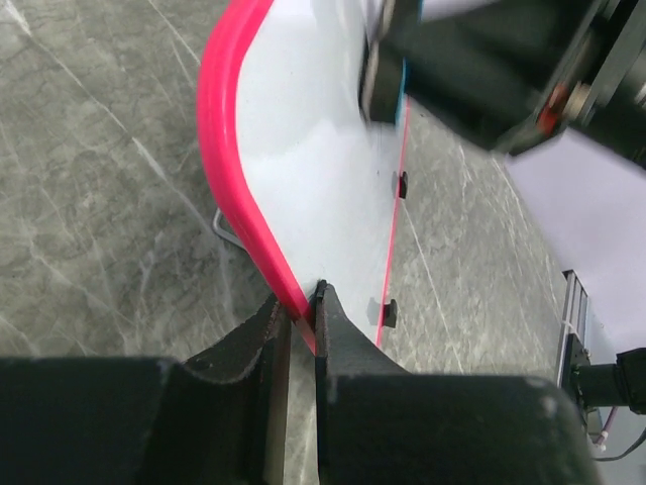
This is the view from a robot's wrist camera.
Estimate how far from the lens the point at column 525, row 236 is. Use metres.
0.708 m, roughly.
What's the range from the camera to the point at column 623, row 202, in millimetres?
Estimated at 729 mm.
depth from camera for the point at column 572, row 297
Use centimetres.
I'd say 78.0 cm.
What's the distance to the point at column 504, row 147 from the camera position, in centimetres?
Close to 21.2 cm.
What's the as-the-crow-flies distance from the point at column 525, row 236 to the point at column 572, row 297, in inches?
About 7.6 in, straight-line.
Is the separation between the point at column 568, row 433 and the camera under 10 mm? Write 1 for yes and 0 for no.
0
